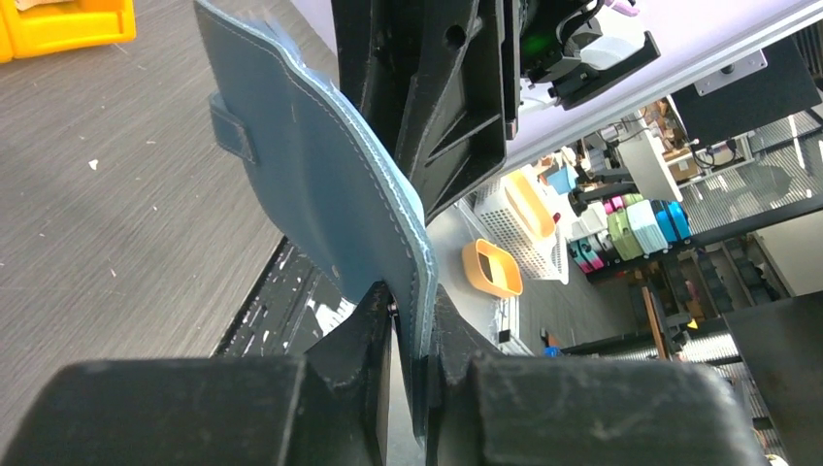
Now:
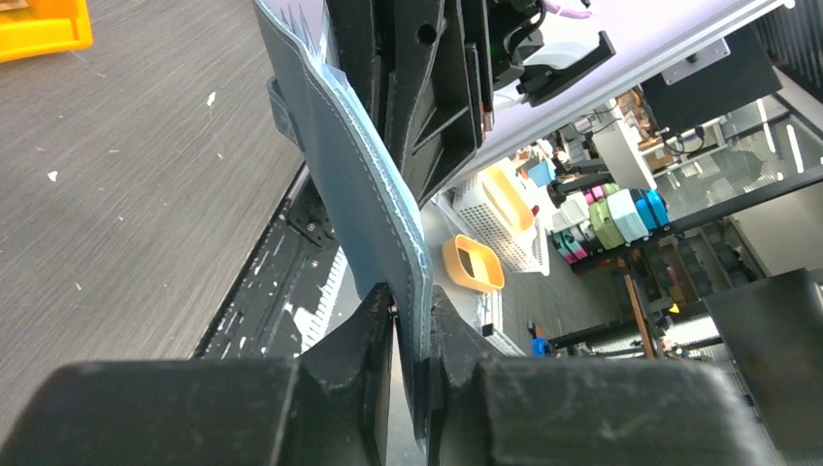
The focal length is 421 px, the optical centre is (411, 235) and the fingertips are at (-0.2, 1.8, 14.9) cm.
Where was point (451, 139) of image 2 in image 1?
[482, 146]
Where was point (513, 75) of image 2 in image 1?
[563, 69]
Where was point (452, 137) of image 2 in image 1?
[483, 144]
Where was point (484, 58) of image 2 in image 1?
[511, 64]
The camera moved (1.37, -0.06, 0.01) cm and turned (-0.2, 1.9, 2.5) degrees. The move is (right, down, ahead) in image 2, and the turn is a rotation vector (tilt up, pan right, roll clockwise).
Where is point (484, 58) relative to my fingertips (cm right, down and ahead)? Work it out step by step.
Match in image 1: (511, 64)
Lens distortion: small
Without the rotation = (511, 64) rotated by (0.2, -1.9, -2.5) degrees = (489, 60)
Shift in x = 489 - 484 = 5 px, too small to triangulate
Estimated depth ≈ 19.8 cm
Right of the camera = (x - centre x) * depth / focal length = (484 - 411) * 19.8 / 421 = 3.4 cm
Down from the camera = (y - centre y) * depth / focal length = (58 - 235) * 19.8 / 421 = -8.3 cm
Offset = (right, down, depth) - fingertips = (3.4, -8.3, 19.8) - (-0.2, 1.8, 14.9) = (3.6, -10.1, 4.9) cm
Between the fingers? no
